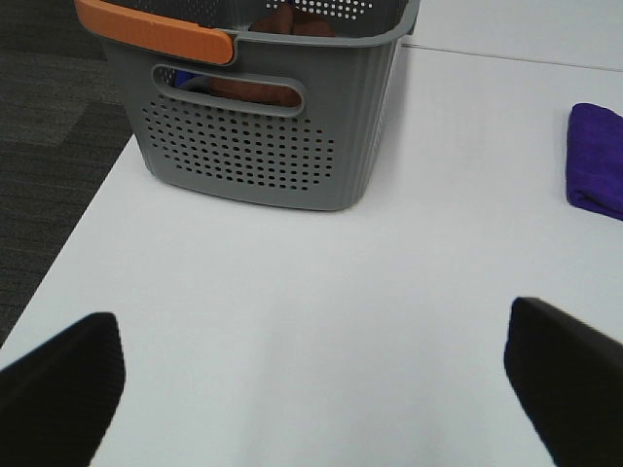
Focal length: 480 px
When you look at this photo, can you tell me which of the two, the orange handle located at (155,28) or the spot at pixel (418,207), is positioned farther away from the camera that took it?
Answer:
That's the spot at pixel (418,207).
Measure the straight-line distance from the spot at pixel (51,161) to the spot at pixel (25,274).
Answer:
Estimated: 43.1 centimetres.
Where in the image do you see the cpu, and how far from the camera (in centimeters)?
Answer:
I don't see any cpu in this image.
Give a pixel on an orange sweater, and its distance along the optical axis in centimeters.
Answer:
I can't see the orange sweater here.
